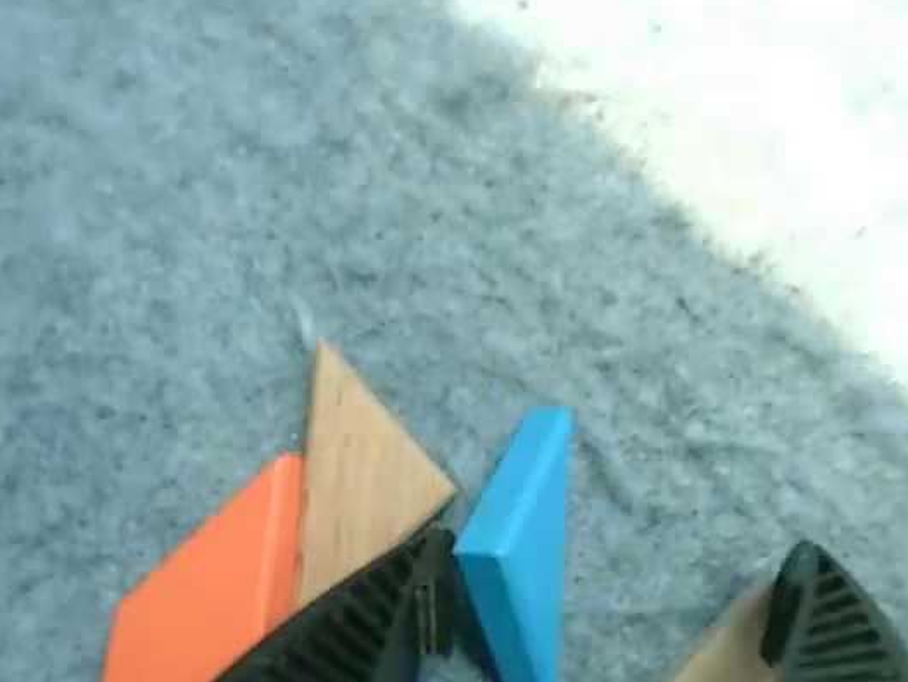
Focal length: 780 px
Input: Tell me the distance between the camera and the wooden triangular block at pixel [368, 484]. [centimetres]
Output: 12.3
